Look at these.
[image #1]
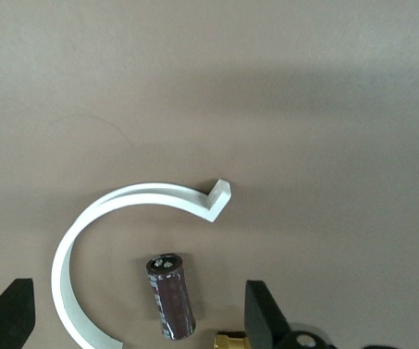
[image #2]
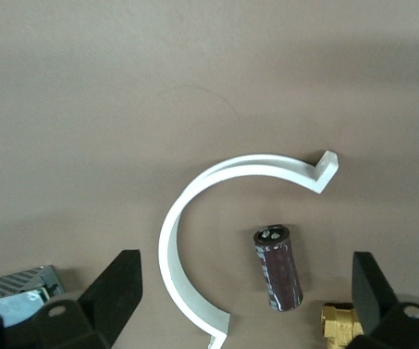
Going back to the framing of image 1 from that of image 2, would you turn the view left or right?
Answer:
right
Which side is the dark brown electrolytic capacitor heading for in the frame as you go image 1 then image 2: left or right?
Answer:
right
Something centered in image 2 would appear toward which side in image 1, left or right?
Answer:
left
